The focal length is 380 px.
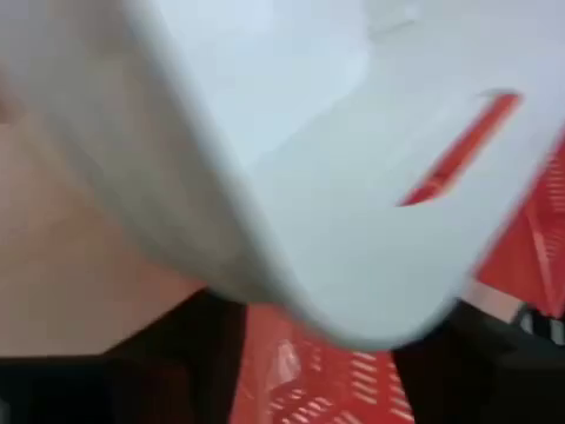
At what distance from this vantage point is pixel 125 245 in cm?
14.8

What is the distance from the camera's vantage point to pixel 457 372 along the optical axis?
0.067m

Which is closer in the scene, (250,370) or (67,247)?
(67,247)

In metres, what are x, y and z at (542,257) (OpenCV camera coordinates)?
(0.184, 0.032, 0.271)

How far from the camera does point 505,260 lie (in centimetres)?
30.1

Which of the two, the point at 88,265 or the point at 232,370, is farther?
the point at 88,265

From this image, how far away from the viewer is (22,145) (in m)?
0.124

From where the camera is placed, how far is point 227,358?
0.264ft

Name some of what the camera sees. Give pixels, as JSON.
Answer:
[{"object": "white basket", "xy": [367, 153]}]

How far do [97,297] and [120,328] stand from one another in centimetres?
1.6

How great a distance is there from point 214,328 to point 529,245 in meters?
0.279

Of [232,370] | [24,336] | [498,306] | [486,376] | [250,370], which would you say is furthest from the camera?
[498,306]

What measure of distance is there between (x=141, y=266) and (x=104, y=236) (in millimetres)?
20

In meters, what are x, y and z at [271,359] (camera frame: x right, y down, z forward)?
(-0.006, 0.078, 0.199)

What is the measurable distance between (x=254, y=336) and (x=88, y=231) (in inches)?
3.73

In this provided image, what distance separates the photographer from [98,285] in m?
0.142

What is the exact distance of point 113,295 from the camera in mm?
146

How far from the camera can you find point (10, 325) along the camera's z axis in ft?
0.408
